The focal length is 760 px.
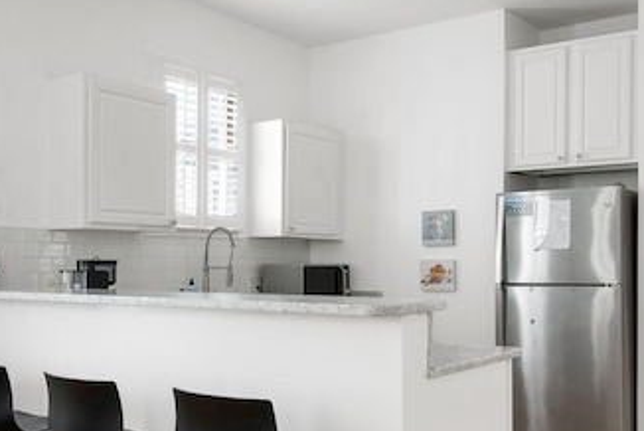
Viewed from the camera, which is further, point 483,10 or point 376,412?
point 483,10

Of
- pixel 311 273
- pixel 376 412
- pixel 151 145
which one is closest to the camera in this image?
pixel 376 412

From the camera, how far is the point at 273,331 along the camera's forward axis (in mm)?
2332

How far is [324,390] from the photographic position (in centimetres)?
220

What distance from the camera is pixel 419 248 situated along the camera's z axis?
5.22m

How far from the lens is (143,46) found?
15.2 ft

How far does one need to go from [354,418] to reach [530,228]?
2.69 meters

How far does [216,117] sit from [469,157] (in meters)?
1.69

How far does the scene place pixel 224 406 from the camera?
6.43 feet

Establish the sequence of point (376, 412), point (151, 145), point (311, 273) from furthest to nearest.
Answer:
point (311, 273), point (151, 145), point (376, 412)

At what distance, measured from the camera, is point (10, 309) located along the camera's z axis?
3288 millimetres

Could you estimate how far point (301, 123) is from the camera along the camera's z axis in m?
5.38

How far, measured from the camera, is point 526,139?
4.82 meters

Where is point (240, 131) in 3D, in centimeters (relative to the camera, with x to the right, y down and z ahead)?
(-55, -56, 521)

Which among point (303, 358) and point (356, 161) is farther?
point (356, 161)

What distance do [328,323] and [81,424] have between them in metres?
0.81

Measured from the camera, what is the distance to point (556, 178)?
5245 millimetres

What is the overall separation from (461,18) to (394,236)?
60.5 inches

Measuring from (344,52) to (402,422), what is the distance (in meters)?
4.09

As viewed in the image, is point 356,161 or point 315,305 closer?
point 315,305

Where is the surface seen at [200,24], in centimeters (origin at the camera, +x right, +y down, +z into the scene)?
(-77, -121, 500)

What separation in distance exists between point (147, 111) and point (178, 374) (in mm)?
2034

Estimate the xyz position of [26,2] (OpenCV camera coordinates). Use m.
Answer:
(-1.51, -1.08, 4.07)
